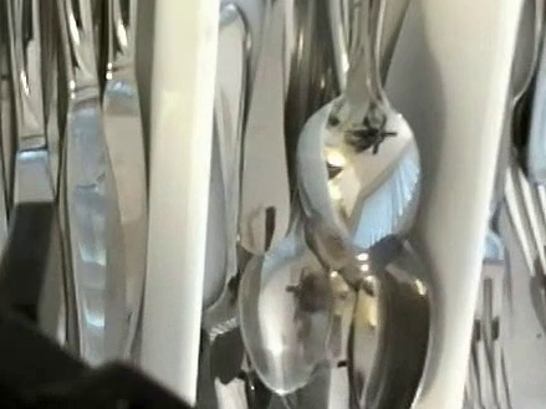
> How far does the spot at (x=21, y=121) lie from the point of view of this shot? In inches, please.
About 10.4 in.
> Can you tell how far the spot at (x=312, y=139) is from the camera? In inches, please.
It's about 11.7 in away.
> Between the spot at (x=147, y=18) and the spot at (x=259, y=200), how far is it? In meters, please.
About 0.075 m.
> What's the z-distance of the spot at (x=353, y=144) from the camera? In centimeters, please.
About 29.9 cm from the camera.
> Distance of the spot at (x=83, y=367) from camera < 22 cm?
yes
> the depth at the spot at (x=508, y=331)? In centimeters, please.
Depth: 36.0 cm.
